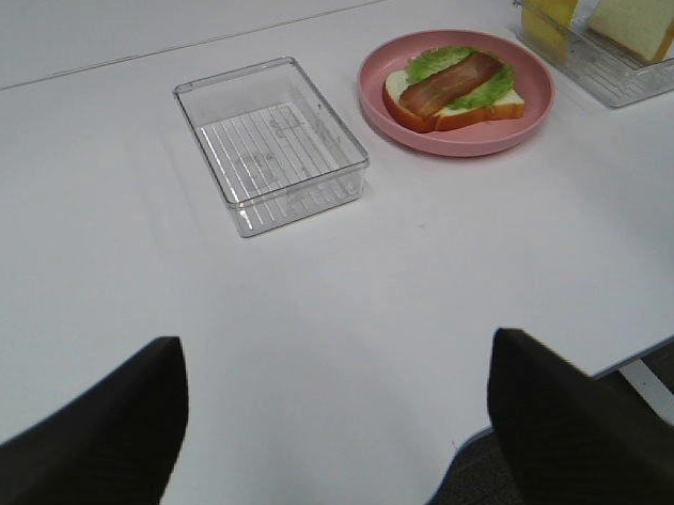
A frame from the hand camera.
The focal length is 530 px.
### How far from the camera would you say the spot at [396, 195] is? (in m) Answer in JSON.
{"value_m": 0.501}

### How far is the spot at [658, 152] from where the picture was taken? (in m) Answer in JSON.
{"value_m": 0.537}

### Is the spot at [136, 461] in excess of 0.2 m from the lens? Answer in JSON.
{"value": false}

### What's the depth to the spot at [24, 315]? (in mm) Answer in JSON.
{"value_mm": 421}

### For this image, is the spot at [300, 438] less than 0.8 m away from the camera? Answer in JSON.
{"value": true}

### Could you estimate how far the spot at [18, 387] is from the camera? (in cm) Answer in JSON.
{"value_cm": 38.3}

